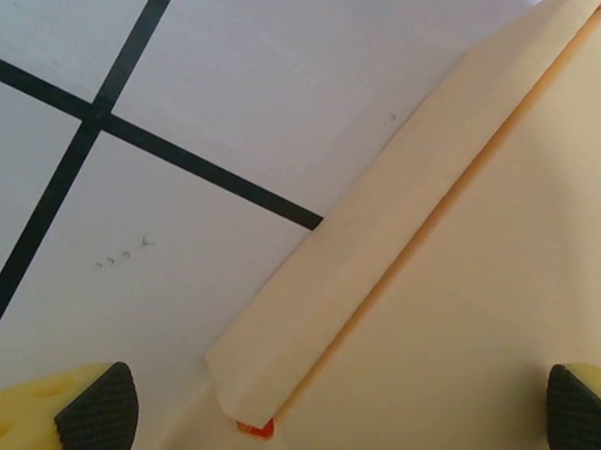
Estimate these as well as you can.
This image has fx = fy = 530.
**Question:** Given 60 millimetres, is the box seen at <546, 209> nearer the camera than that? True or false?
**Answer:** false

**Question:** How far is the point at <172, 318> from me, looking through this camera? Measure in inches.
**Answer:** ~4.4 inches

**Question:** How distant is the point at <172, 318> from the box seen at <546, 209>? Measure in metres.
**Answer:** ~0.077 metres

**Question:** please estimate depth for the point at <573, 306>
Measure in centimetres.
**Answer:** ~9.2 centimetres

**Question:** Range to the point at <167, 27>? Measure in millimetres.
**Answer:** ~111 millimetres

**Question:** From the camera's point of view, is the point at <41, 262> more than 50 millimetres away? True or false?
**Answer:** true

